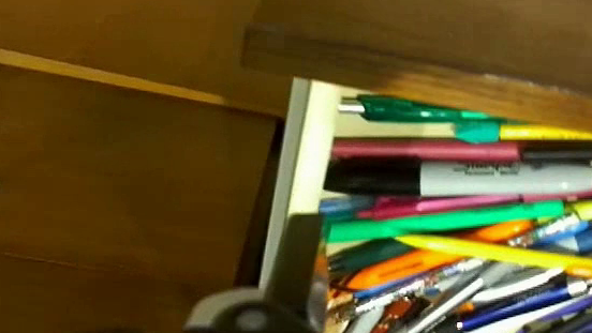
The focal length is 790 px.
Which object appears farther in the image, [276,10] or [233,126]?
[233,126]

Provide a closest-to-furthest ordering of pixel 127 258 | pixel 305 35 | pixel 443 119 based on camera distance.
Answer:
pixel 305 35
pixel 443 119
pixel 127 258

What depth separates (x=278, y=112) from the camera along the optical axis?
2.204 feet

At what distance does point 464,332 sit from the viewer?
0.44 meters

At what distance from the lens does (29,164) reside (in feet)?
1.86

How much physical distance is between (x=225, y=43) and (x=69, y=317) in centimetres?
38.3

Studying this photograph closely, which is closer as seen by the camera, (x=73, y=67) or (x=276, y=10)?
(x=276, y=10)

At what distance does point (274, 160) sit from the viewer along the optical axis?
2.061 feet

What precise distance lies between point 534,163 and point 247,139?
304 millimetres

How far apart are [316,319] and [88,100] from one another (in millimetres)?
545

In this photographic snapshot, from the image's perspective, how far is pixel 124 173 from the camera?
573 mm

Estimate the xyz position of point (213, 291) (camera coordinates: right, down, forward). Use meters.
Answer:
(-0.048, 0.075, 0.481)

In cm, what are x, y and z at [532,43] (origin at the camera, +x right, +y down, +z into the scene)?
(8.9, -4.6, 28.7)

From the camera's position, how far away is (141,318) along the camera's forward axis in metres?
0.46

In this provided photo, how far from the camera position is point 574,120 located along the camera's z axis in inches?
10.25

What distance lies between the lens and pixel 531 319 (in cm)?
42.8

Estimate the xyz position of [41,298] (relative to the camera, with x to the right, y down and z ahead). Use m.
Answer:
(-0.140, 0.073, 0.461)

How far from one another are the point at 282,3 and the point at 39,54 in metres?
0.47

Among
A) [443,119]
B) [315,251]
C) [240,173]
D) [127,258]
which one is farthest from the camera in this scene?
[240,173]

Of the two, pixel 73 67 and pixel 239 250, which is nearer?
pixel 239 250

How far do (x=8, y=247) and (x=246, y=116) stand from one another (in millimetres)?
234

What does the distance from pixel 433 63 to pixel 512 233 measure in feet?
0.57

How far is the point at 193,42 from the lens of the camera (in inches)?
30.06
